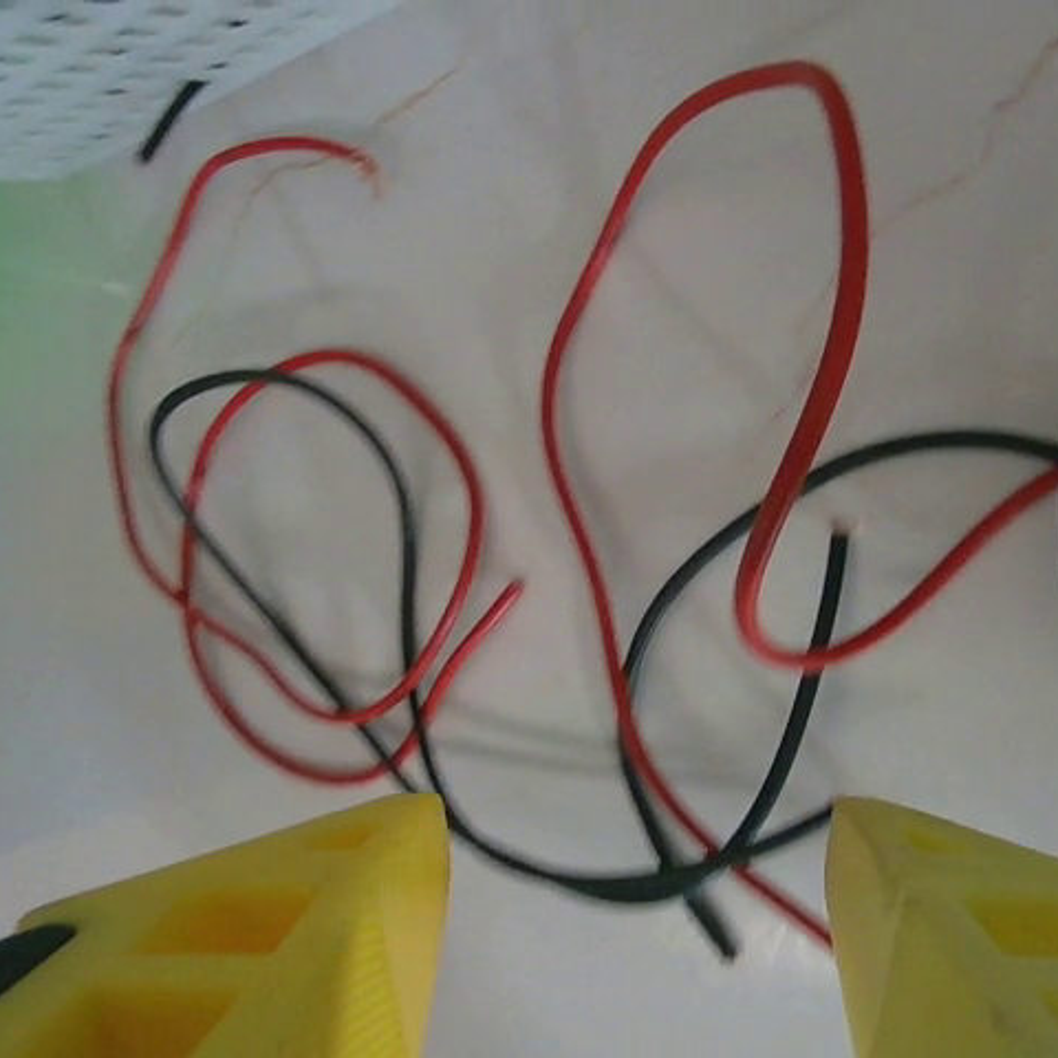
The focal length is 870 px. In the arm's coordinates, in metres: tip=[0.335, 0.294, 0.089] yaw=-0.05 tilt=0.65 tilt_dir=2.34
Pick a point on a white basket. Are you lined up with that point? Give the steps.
White basket: pixel (40, 87)
Going straight down, the gripper lands at: (831, 699)
Gap right in the image ≈ -0.151 m
Gap up in the image ≈ 0.122 m
Image right, in the arm's axes = (cos(yaw), sin(yaw)) = (cos(-0.05), sin(-0.05)) = (0.999, -0.050)
Image up, in the arm's axes = (-sin(yaw), cos(yaw)) = (0.050, 0.999)
Move = gap right × image right + gap up × image up = -0.151 × (0.999, -0.050) + 0.122 × (0.050, 0.999) = (-0.145, 0.129) m
Target = tip + move = (0.335, 0.294) + (-0.145, 0.129) = (0.190, 0.423) m
Length of the move = √((-0.145)² + 0.129²) = 0.194 m
Lined up (within 0.02 m)? 0.194 ≥ 0.02, so no
